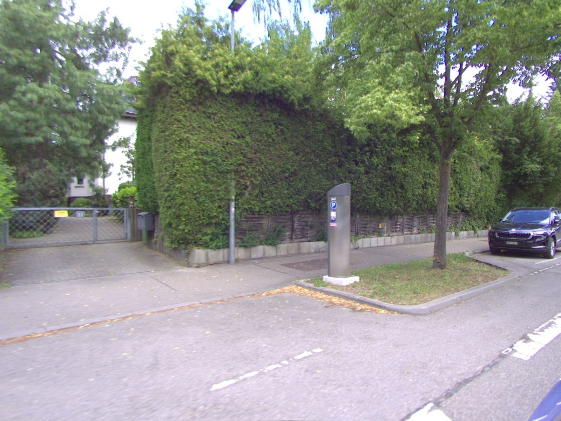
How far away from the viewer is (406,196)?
494 inches

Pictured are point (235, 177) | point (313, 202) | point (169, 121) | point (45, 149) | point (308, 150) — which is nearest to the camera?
point (169, 121)

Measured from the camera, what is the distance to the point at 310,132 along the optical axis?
9486mm

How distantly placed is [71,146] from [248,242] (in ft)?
33.2

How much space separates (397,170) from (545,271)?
512cm

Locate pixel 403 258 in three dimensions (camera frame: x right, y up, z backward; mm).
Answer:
(3469, -1298, -9733)

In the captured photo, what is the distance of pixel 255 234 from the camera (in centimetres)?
916

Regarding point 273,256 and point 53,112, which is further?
point 53,112

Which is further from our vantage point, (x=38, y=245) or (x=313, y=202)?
(x=38, y=245)

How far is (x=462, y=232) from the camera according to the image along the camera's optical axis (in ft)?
51.8

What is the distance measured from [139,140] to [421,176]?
9.73m

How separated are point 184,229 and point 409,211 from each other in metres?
9.00

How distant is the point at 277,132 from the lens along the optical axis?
28.8 feet

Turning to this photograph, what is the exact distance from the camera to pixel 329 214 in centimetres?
671

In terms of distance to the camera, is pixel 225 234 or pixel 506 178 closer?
pixel 225 234

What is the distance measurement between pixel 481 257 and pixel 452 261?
6.02 ft

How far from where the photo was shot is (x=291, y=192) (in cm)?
954

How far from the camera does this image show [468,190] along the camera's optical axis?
50.0ft

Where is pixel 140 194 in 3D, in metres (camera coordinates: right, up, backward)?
(-4.38, 0.50, -11.09)

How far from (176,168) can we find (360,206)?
20.5 feet

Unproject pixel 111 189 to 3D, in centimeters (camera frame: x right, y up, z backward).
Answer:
(-1226, 143, -2568)

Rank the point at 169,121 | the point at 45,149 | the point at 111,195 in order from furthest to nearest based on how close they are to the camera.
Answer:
1. the point at 111,195
2. the point at 45,149
3. the point at 169,121

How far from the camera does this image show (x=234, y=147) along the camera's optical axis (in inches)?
323
